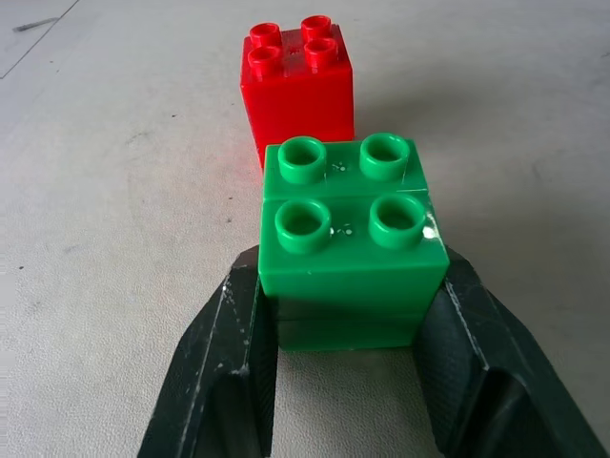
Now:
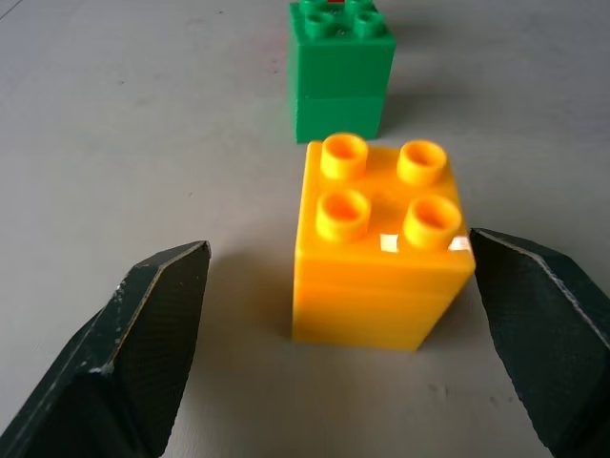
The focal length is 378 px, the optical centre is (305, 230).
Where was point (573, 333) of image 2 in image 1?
on the gripper
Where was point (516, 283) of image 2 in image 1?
on the gripper
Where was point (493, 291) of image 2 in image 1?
on the gripper
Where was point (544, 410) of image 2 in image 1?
on the gripper
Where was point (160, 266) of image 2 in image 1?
on the gripper
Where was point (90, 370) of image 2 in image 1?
on the gripper
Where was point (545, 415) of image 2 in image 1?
on the gripper
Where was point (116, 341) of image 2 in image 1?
on the gripper
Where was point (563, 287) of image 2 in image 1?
on the gripper
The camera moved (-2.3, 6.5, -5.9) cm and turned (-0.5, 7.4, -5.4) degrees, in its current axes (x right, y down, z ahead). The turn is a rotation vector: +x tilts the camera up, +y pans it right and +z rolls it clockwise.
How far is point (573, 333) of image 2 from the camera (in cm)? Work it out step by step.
Same point in image 1: it moves with the camera, so can't triangulate
Depth by eye ≈ 6.0 cm
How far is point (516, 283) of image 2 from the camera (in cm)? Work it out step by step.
Same point in image 1: it moves with the camera, so can't triangulate
Depth by eye ≈ 7.5 cm
